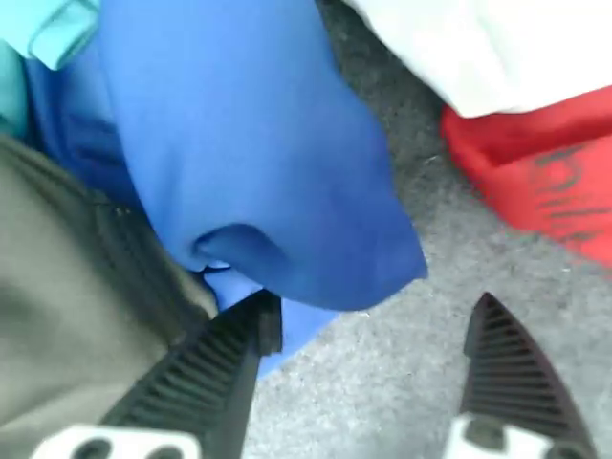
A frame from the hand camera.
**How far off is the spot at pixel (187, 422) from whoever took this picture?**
8.1 cm

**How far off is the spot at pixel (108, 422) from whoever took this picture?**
7.8 cm

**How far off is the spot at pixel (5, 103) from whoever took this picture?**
11.1 cm

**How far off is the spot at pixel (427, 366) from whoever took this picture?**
17.8 cm

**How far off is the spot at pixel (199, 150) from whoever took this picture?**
9.2 cm

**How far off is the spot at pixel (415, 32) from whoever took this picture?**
11.1 cm

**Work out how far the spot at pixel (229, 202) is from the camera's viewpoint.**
9.2 cm

